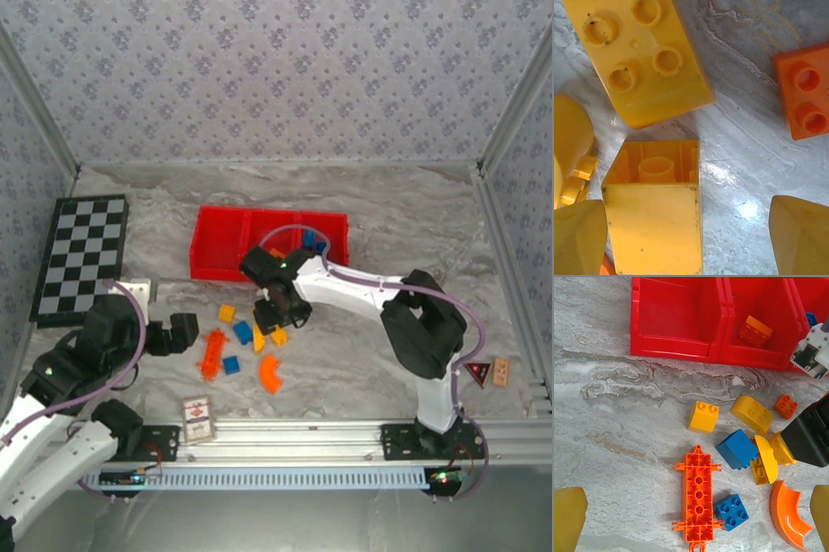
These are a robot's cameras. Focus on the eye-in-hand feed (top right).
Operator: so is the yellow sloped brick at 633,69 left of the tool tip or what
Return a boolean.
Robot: True
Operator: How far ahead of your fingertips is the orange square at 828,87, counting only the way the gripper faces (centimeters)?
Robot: Around 2.8 cm forward.
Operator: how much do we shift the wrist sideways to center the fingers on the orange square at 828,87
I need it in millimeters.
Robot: It comes to 48 mm right.
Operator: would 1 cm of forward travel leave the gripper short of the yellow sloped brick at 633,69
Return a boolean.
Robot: True
